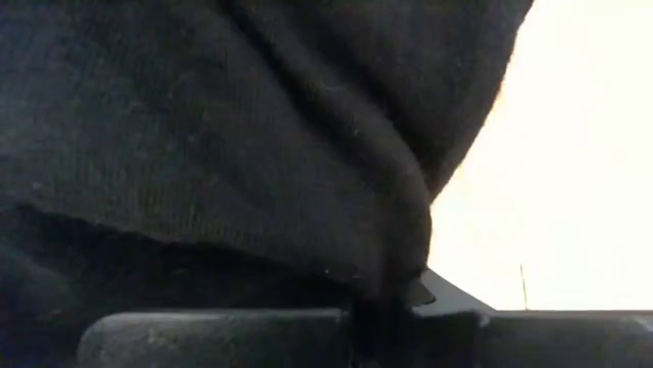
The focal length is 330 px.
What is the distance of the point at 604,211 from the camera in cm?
8.9

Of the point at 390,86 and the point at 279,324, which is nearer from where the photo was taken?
the point at 279,324

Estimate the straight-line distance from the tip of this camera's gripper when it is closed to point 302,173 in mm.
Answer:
41

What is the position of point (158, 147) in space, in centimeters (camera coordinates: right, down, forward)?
(-4.0, -0.9, 7.7)

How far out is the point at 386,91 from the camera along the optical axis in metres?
0.084

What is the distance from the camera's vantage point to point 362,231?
81mm

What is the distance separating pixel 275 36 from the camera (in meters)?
0.080

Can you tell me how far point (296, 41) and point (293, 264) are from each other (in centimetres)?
5.4

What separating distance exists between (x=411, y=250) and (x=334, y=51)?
0.175 ft

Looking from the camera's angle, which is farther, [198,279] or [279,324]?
[198,279]

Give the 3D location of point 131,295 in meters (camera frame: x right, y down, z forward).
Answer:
(-0.049, 0.027, 0.081)

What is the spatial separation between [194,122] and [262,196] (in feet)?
0.077

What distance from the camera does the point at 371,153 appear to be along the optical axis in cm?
8.3

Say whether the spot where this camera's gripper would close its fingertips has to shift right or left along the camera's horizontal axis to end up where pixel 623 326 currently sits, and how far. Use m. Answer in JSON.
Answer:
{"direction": "right", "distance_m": 0.021}

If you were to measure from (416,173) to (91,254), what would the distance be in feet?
0.274

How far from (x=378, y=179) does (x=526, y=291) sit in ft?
0.183

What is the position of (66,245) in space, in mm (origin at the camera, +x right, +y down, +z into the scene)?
(-64, 14, 79)

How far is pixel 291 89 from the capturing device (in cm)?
8.1

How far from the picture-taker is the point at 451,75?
8.5 centimetres

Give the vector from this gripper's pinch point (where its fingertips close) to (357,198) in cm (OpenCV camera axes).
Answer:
(-0.3, -1.6, -2.6)

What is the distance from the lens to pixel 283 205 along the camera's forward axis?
7.8cm

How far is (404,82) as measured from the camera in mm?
83

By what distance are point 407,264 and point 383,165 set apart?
0.082 ft

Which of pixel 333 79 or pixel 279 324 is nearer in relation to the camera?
pixel 279 324
